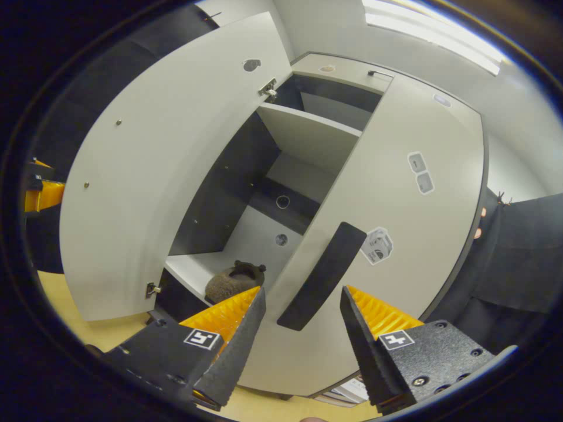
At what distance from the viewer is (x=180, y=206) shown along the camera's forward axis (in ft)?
1.113

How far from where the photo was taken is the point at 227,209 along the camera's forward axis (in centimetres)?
51.9

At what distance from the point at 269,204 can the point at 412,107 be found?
0.500 metres

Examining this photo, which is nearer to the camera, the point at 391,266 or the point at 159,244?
the point at 391,266

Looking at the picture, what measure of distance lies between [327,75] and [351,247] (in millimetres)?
438

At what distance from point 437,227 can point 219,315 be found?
0.273m

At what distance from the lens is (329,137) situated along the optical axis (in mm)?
364

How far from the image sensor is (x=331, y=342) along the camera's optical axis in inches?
7.67

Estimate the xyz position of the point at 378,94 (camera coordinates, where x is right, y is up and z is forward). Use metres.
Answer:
(0.205, 0.299, 0.298)

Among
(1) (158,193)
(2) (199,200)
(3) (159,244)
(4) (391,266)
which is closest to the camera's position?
(4) (391,266)

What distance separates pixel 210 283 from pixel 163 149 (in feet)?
0.895

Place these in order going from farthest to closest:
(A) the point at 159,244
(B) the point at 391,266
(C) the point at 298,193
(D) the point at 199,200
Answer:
(C) the point at 298,193
(D) the point at 199,200
(A) the point at 159,244
(B) the point at 391,266

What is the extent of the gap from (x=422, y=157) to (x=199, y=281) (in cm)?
49.4

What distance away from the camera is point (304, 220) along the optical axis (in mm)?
568

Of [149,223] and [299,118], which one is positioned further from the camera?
[299,118]

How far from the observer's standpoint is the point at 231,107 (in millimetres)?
303

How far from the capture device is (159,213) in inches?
11.53

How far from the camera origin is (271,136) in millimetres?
511

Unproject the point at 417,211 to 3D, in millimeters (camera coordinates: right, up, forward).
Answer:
(178, 1, 200)

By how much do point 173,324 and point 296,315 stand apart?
151 mm

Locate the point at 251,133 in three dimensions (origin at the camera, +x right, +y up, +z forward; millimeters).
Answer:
(-78, 214, 422)

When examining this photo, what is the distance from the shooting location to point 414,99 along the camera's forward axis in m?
0.214

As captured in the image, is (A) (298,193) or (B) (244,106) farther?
(A) (298,193)
